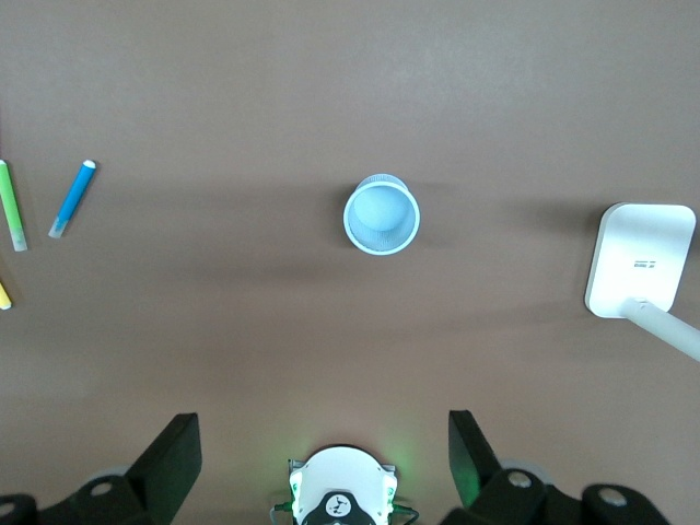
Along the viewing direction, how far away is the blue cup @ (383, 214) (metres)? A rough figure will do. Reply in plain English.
The blue cup @ (383, 214) lies at roughly 0.59 m from the camera.

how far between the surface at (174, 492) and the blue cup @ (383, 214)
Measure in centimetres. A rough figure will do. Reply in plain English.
The 3D distance between the surface at (174, 492) and the blue cup @ (383, 214) comes to 50 cm.

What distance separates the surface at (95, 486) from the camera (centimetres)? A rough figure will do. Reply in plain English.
Along the camera's viewing axis, the surface at (95, 486) is 10 cm out.

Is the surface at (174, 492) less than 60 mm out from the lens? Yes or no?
no

